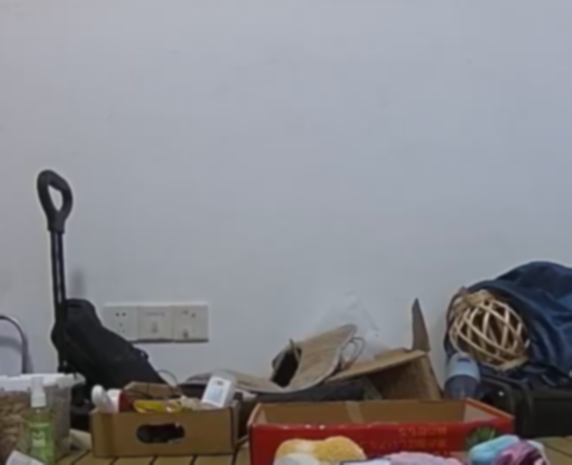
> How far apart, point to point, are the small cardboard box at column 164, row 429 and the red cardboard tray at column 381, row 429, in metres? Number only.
0.35
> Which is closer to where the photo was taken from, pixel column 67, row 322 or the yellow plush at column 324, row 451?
yellow plush at column 324, row 451
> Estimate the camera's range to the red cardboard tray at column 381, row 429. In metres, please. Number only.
0.75
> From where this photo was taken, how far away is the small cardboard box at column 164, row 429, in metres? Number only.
0.93
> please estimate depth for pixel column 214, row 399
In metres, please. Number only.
0.96
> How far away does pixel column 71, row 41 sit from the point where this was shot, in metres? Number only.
1.67
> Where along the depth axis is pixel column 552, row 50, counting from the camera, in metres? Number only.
1.73
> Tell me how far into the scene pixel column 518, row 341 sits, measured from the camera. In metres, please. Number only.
1.41
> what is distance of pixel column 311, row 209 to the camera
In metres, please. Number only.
1.62
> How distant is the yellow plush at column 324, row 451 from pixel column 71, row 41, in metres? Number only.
1.40
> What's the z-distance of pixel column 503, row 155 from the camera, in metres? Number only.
1.67
